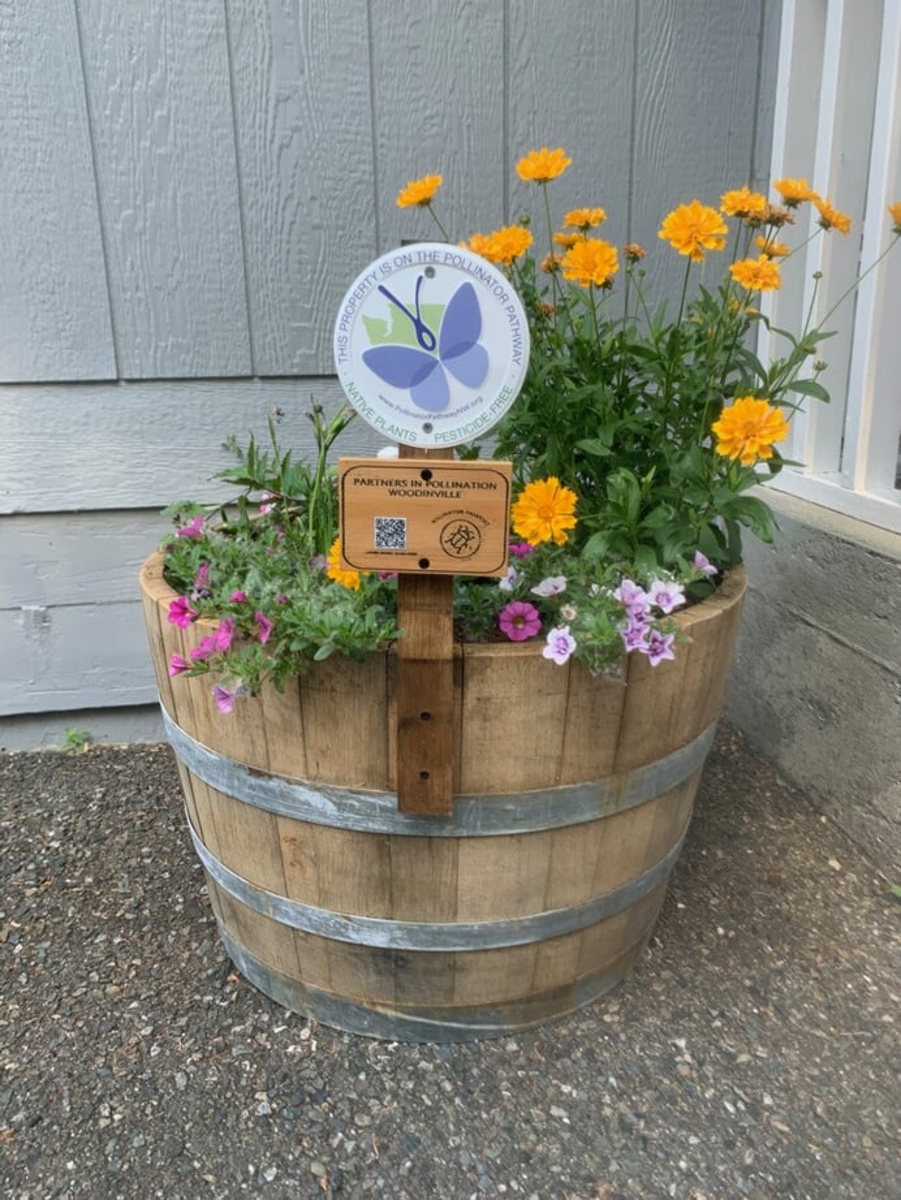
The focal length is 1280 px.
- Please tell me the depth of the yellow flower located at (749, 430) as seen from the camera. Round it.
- 1.4 m
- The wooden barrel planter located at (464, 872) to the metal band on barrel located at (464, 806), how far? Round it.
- 0.1 m
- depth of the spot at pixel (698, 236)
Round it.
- 1.4 m
